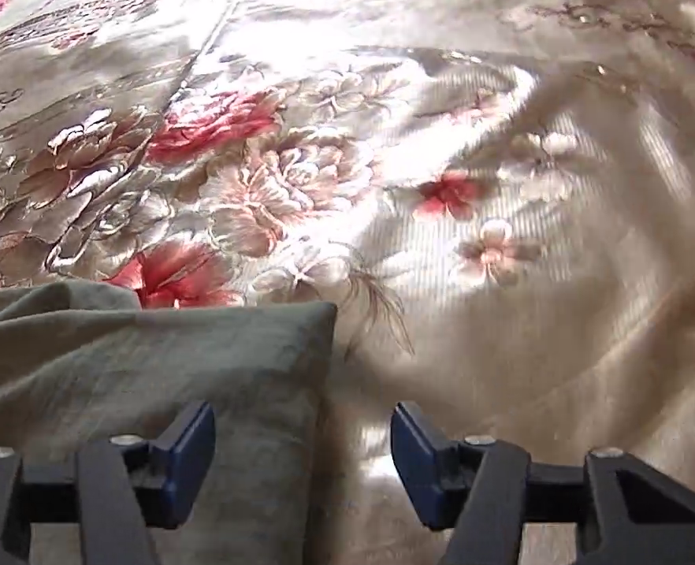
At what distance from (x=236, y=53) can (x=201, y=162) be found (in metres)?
0.150

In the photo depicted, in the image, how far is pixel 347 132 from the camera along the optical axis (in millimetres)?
332

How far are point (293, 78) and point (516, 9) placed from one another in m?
0.192

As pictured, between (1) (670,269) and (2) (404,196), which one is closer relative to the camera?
(1) (670,269)

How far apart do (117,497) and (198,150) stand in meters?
0.309

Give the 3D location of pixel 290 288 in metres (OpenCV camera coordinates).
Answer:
(-0.024, 0.003, 0.250)

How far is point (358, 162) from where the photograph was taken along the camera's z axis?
30.7 cm

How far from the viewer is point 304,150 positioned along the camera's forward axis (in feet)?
1.077

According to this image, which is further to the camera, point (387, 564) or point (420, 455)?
point (387, 564)

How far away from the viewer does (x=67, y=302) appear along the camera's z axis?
218 mm

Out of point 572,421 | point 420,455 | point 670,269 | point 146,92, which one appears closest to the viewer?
point 420,455

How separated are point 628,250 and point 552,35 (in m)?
0.226

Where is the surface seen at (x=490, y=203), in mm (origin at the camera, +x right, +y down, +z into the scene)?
(66, -36, 261)

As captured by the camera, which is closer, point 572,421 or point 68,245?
point 572,421

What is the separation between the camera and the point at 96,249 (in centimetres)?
30.7

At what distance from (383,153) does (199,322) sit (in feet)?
0.522

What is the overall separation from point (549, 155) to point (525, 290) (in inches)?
3.51

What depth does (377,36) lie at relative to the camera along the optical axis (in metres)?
0.416

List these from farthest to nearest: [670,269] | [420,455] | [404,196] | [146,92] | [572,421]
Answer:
[146,92]
[404,196]
[670,269]
[572,421]
[420,455]

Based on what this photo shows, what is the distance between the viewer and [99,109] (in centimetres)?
43.7

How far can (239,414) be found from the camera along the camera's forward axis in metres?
0.169

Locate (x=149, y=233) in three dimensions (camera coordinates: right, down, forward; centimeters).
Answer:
(-10.8, -2.7, 30.6)

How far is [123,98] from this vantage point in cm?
44.0
